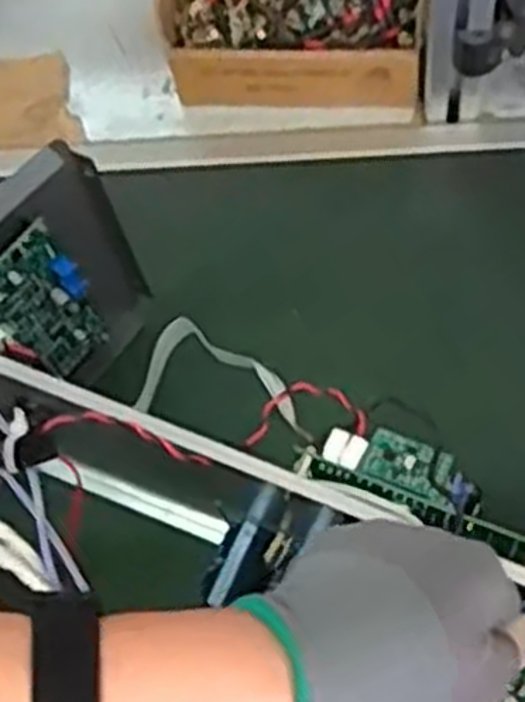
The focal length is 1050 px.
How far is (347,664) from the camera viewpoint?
34.7 centimetres

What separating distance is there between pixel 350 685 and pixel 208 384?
314mm

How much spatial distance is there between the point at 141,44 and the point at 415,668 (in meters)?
0.622

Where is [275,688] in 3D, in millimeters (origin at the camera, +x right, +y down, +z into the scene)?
(4, 110, 332)

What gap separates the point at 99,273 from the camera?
26.28 inches

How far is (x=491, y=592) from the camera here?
1.194ft

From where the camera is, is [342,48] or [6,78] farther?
[6,78]

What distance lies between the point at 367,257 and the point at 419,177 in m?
0.073

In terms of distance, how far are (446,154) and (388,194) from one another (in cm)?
5.4

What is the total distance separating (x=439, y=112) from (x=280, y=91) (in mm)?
115

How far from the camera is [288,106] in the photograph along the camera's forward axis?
800mm

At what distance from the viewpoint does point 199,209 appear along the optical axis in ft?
2.513

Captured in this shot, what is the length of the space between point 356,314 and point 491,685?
391 millimetres

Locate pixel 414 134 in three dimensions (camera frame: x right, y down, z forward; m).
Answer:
(0.111, -0.153, 0.783)

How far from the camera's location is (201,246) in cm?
74.6

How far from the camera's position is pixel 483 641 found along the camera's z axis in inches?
13.82

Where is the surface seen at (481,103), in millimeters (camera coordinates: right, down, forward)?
(158, -174, 776)

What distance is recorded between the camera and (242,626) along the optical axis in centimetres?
34.2

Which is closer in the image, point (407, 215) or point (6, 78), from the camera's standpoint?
point (407, 215)

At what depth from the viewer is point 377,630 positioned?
0.353m

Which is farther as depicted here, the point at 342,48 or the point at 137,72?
the point at 137,72
